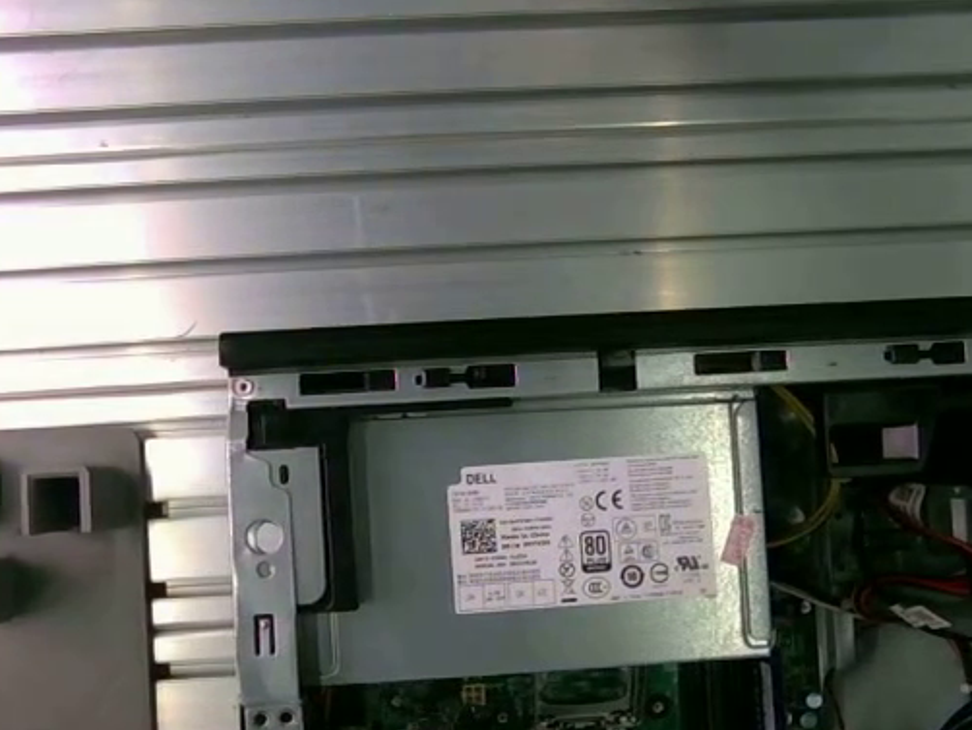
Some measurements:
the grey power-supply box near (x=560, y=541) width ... 7.8cm
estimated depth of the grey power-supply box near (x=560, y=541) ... 22.5cm
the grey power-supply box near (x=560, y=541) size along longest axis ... 11.1cm
